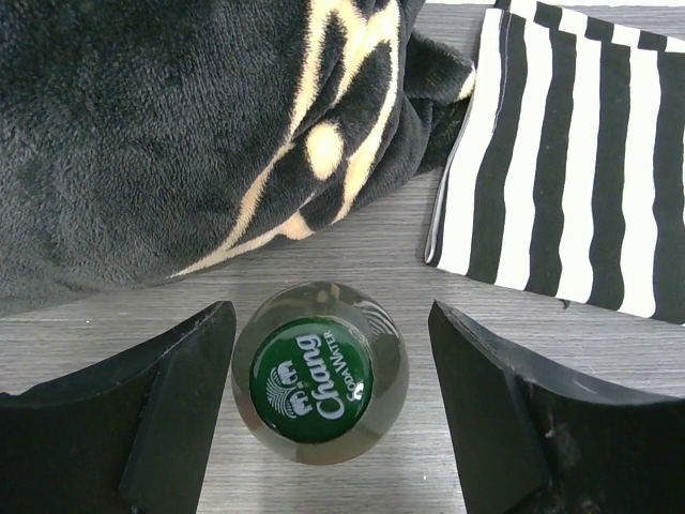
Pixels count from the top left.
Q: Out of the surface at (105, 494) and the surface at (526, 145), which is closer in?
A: surface at (105, 494)
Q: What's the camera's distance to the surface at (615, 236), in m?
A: 0.261
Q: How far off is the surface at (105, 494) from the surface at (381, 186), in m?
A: 0.197
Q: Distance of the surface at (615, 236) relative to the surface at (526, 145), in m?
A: 0.080
